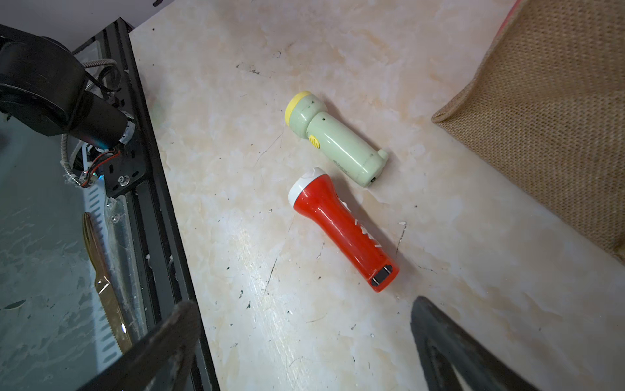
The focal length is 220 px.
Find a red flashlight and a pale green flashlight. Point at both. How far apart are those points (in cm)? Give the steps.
Red flashlight: pixel (313, 198), depth ≈ 20.6 cm
Pale green flashlight: pixel (359, 160), depth ≈ 21.5 cm
Difference across the image ≈ 5.7 cm
Depth difference = 21.5 - 20.6 = 0.9 cm
Straight-line distance = √(difference across the image² + depth difference²) = √(5.7² + 0.9²) = 5.8 cm
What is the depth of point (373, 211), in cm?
23.2
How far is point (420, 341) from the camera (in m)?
0.091
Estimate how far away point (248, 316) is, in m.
0.230
